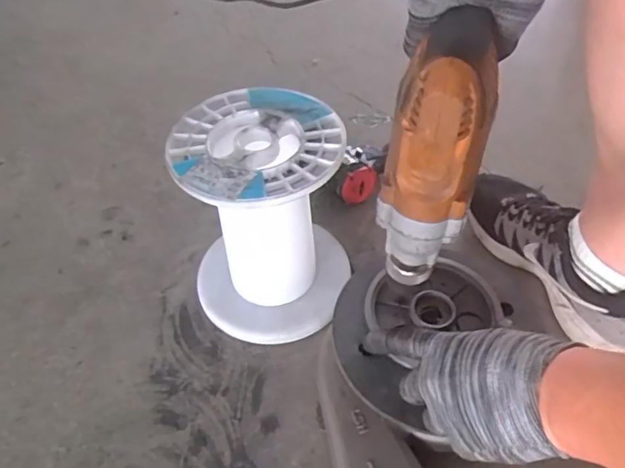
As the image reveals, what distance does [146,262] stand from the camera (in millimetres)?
701

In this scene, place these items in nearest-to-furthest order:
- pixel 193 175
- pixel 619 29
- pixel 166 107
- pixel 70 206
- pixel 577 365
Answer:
pixel 577 365
pixel 619 29
pixel 193 175
pixel 70 206
pixel 166 107

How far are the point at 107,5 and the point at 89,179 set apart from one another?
1.801 feet

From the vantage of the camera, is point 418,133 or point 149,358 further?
point 149,358

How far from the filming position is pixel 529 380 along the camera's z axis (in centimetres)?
33.6

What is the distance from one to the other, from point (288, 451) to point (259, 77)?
0.726 metres

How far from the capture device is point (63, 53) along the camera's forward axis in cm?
107.1

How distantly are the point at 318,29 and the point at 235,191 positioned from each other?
67.8cm

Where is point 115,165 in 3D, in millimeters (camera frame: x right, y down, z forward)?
(-317, -111, 838)

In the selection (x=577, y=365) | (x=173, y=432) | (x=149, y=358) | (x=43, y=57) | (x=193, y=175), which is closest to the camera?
(x=577, y=365)

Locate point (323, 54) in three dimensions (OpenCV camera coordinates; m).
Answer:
(0.021, -0.355, 1.032)

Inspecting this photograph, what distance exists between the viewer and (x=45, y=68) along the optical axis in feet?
3.430

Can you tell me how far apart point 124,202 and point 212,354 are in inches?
11.84

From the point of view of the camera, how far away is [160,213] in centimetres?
76.6

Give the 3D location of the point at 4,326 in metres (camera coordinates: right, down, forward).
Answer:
(-0.381, 0.114, 0.645)

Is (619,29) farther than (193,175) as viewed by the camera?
No

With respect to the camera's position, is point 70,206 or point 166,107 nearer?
point 70,206

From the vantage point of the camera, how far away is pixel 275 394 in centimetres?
57.1

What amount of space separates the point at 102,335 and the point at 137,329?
1.71 inches

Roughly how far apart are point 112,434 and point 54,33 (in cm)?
89.6

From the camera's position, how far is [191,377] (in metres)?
0.587

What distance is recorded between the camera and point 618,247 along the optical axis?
0.508 m

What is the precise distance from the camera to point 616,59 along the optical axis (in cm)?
38.9
